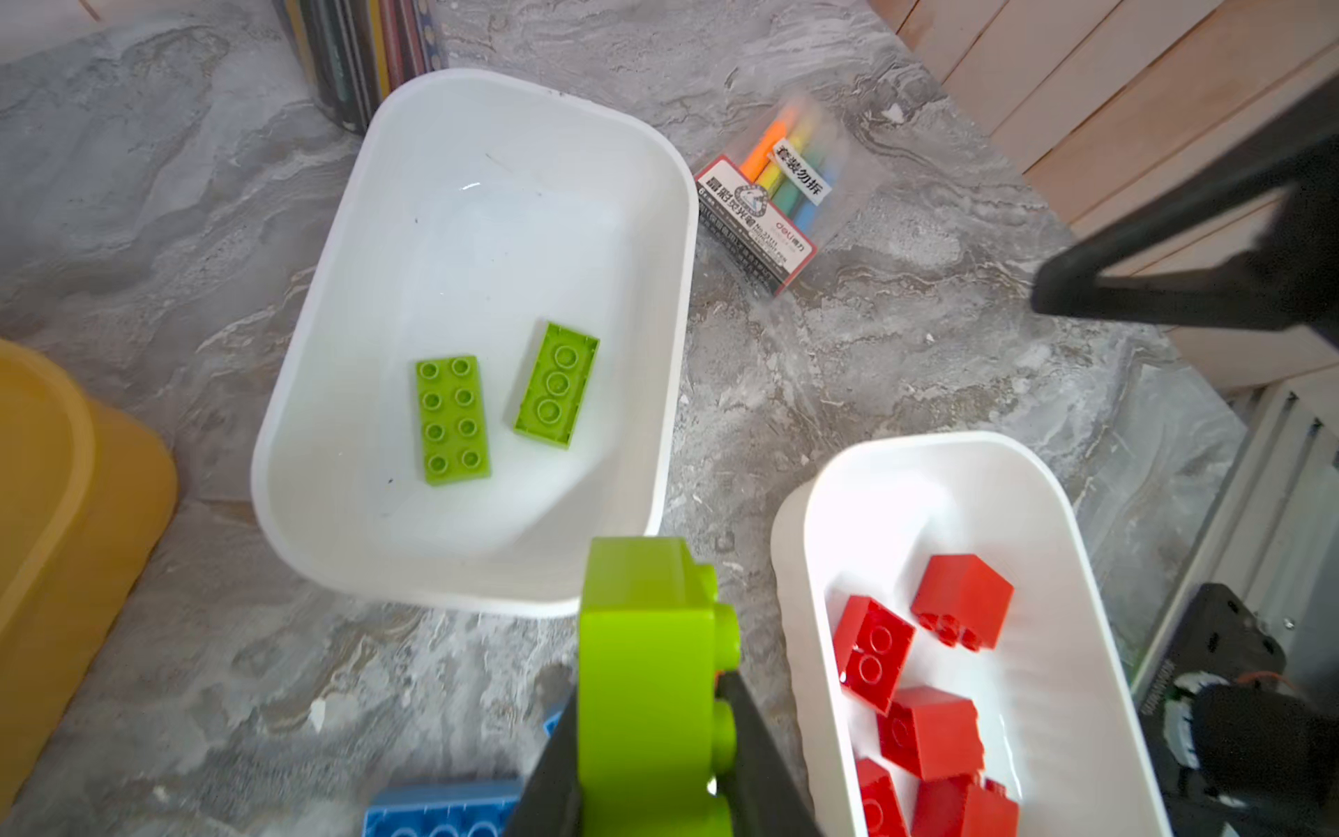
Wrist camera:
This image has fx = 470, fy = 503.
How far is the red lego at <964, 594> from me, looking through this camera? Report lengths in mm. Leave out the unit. 264
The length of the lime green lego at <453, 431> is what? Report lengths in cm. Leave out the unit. 6.4
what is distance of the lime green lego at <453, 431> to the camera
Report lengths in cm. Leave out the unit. 24.9
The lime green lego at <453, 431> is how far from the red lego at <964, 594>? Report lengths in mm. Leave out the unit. 295
